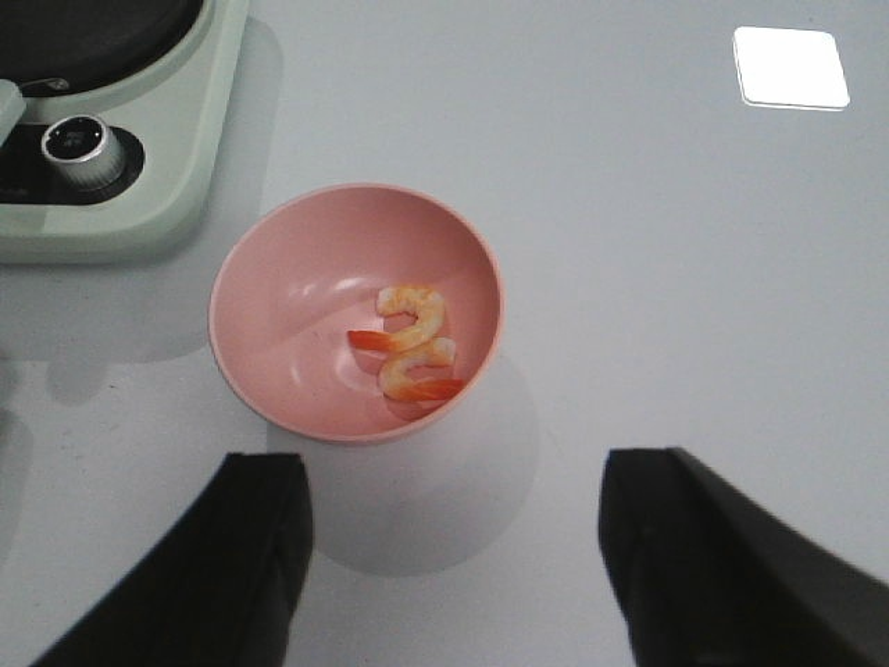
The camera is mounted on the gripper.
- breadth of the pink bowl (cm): 13.4
